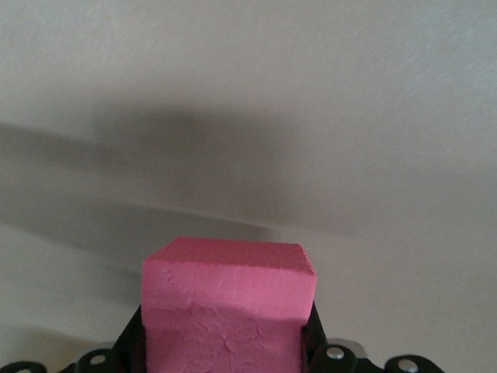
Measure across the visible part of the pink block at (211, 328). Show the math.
Physical size ≈ 5.3 cm
Edges: (145, 326), (299, 331)
Apparent size = √((299 − 145)² + (331 − 326)²) = 154 px
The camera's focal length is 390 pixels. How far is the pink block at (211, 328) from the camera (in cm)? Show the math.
Depth = focal length × physical size / apparent size = 390 × 5.3 / 154 = 13.4 cm
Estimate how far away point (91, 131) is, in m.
0.219
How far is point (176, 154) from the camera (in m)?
0.215
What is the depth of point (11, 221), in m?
0.236
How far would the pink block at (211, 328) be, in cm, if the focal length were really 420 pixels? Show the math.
Depth = focal length × physical size / apparent size = 420 × 5.3 / 154 = 14.5 cm
